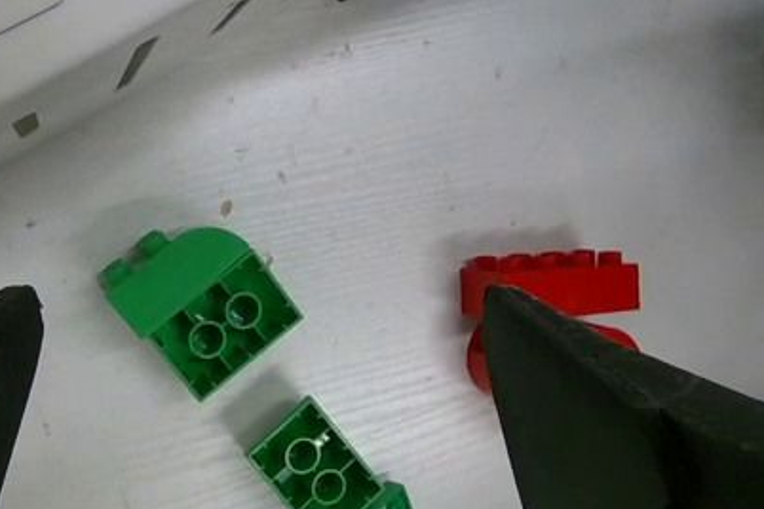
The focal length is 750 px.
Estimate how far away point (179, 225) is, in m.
0.277
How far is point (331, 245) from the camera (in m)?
0.294
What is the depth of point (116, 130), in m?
0.270
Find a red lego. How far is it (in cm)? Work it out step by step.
Position in the image: (586, 282)
Edge pixels: (462, 286), (639, 282)
Apparent span = √((639 − 462)² + (286 − 282)²) = 177 px
Physical span ≈ 7.0 cm
Depth = focal length × physical span ÷ apparent span = 750 × 7.0 ÷ 177 = 29.7 cm
